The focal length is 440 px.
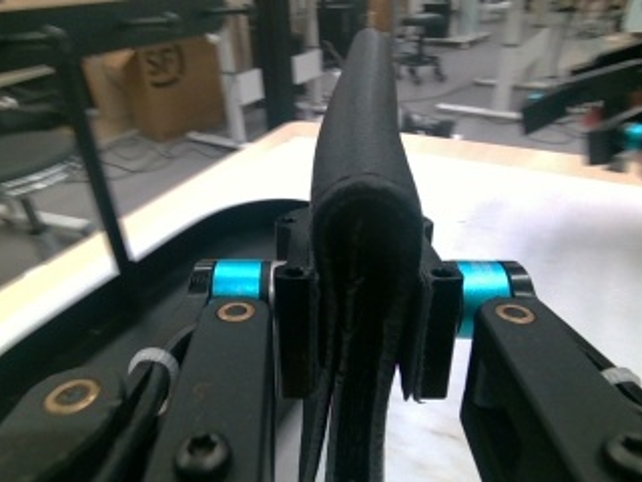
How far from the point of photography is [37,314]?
1.094ft

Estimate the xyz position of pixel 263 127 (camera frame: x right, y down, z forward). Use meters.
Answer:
(-0.326, -0.641, 2.458)

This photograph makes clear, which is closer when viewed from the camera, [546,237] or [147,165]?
[546,237]

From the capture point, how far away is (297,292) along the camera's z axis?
7.7 cm

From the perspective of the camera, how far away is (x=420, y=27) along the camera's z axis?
373.8 cm

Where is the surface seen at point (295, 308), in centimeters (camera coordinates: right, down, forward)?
(-0.5, 1.2, 7.8)

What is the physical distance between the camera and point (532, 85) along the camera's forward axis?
9.570ft

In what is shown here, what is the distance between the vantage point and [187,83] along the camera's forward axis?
2.373m

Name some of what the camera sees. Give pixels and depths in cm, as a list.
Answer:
- wallet (364,189): 7.0 cm

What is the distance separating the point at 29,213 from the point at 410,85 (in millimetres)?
2737

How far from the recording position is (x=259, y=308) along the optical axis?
0.243 ft

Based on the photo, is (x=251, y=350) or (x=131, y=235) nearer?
(x=251, y=350)

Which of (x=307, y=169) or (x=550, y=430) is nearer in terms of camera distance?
(x=550, y=430)

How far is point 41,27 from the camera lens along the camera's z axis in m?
0.196

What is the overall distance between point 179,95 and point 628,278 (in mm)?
2435

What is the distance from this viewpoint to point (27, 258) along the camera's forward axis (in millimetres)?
1524

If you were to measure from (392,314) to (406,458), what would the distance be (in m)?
0.168

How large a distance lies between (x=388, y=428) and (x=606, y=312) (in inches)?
6.84
